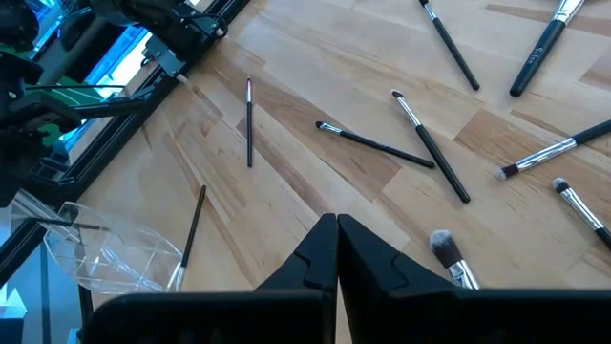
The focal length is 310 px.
After mirroring the image horizontally, which of the two has the larger x coordinate, the thin handle at <442, 32> or the dark handle at <555, 29>?
Answer: The thin handle
Are both of these false from the camera's view: 'the thin handle at <442, 32> is right of the gripper' and 'the gripper is left of the thin handle at <442, 32>'?
Answer: No
